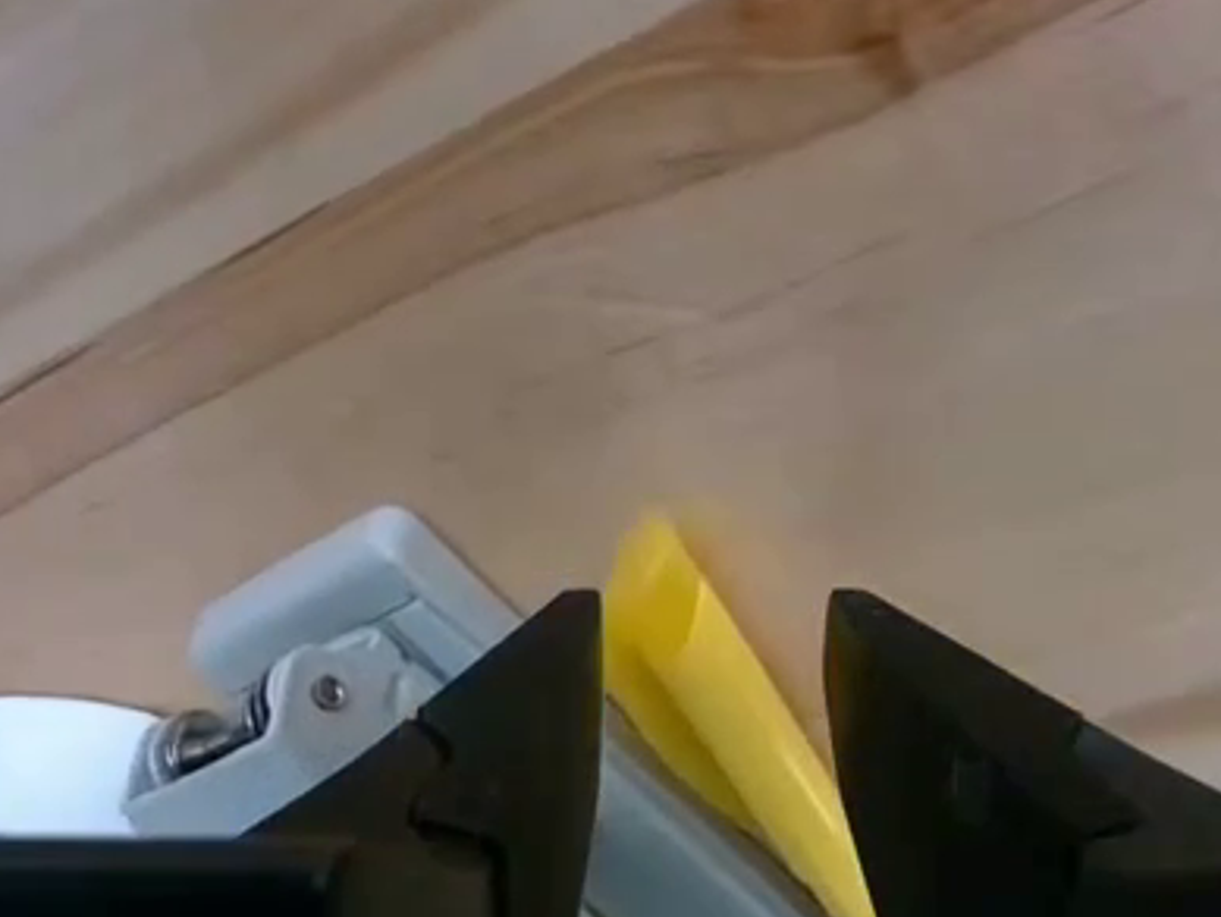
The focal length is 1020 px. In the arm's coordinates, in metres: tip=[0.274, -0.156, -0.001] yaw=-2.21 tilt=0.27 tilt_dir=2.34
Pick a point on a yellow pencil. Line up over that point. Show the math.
Yellow pencil: at (695, 673)
Where the gripper would land: (728, 570)
Gap right in the image ≈ -0.003 m
Gap up in the image ≈ -0.011 m
Image right, in the arm's axes = (cos(yaw), sin(yaw)) = (cos(-2.21), sin(-2.21)) = (-0.597, -0.803)
Image up, in the arm's axes = (-sin(yaw), cos(yaw)) = (0.803, -0.597)
Move = gap right × image right + gap up × image up = -0.003 × (-0.597, -0.803) + (-0.011) × (0.803, -0.597) = (-0.007, 0.009) m
Goal = tip + move = (0.274, -0.156) + (-0.007, 0.009) = (0.267, -0.147) m
Distance to move = √((-0.007)² + 0.009²) = 0.011 m
Lined up before the move (within 0.02 m)? 0.011 < 0.02, so yes
